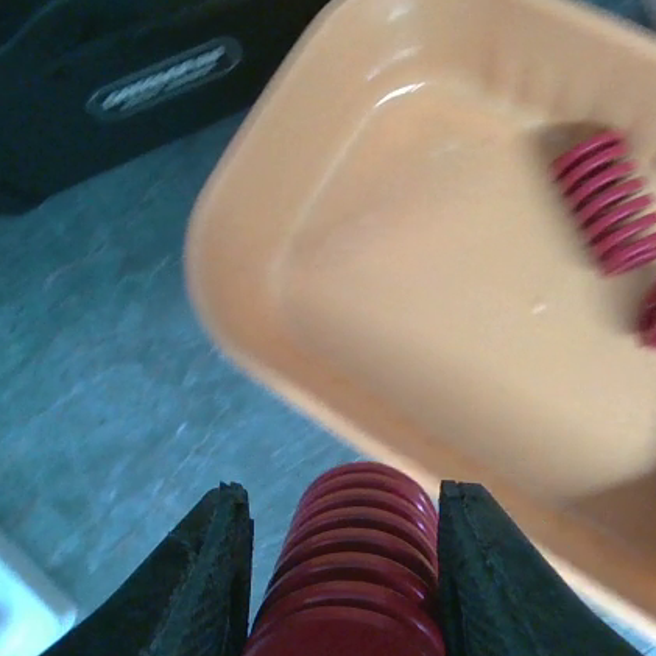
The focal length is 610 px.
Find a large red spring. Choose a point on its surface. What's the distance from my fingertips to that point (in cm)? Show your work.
Where the fingertips would meet: pixel (357, 544), depth ≈ 9.5 cm
Large red spring: pixel (600, 187), depth ≈ 23.4 cm
Forward = object depth − fingertip depth = 23.4 − 9.5 = 13.9 cm
Right of the fingertips ≈ 9.5 cm
Down from the fingertips ≈ -8.9 cm
Distance = √(forward² + right² + down²) = √(13.9² + 9.5² + (-8.9)²) = 19.0 cm
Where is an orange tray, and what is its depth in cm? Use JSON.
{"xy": [390, 268], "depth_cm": 26.6}
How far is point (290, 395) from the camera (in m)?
0.20
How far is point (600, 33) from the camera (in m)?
0.21
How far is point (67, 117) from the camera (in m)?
0.24
